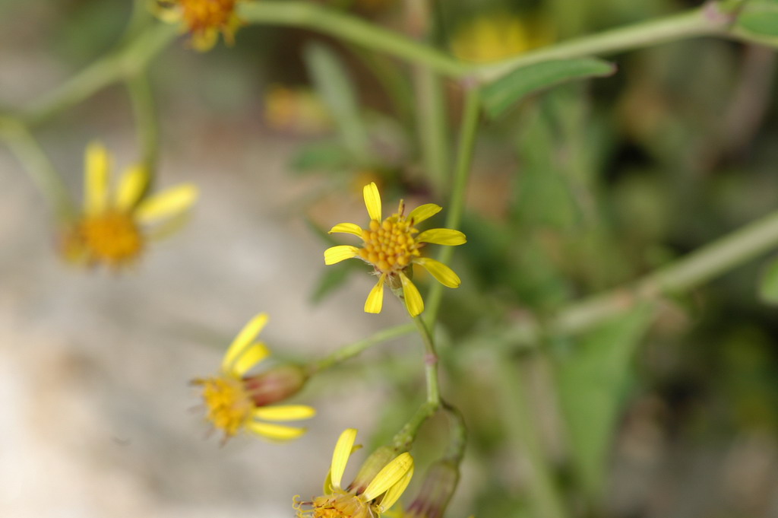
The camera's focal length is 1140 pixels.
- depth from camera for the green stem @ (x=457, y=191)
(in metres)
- 0.136m
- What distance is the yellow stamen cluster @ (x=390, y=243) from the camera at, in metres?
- 0.128m
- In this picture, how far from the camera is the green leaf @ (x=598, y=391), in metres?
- 0.165m
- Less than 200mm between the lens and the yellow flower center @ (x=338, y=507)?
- yes
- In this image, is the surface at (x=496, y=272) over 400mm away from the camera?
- no
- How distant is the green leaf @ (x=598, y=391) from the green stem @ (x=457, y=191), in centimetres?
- 4.6cm
